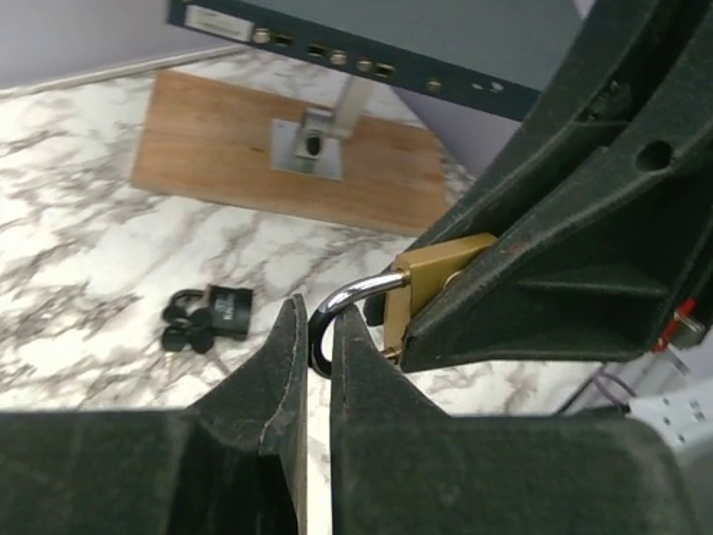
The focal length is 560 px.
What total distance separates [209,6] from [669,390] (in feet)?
2.488

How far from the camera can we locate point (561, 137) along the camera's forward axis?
0.507ft

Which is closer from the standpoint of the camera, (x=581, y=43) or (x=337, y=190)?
(x=581, y=43)

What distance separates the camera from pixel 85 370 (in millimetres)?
551

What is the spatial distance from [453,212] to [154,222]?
22.62 inches

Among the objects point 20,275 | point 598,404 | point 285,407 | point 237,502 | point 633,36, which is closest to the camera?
point 237,502

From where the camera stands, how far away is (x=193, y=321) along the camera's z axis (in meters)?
0.588

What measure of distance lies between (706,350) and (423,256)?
81.0 cm

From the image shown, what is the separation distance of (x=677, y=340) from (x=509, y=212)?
66 mm

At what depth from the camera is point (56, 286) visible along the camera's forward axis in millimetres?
585

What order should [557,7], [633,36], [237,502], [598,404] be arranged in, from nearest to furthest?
[237,502] → [633,36] → [557,7] → [598,404]

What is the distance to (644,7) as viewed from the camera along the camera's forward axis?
147mm

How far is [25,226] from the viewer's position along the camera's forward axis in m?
0.608

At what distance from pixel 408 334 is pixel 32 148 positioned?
676mm

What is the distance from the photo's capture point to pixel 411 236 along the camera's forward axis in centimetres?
79.8

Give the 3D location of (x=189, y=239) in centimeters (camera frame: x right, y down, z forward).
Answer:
(-19.9, -3.4, 67.0)

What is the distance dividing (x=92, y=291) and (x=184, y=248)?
0.370ft

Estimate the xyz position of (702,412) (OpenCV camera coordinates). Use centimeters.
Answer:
(30.7, 12.8, 49.9)

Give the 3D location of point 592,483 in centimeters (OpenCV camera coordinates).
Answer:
(1.3, 1.2, 3.2)

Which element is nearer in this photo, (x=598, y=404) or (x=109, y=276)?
(x=109, y=276)

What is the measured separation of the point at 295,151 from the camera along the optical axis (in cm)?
78.7

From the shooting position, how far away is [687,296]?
0.535 ft

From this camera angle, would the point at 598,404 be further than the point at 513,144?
Yes
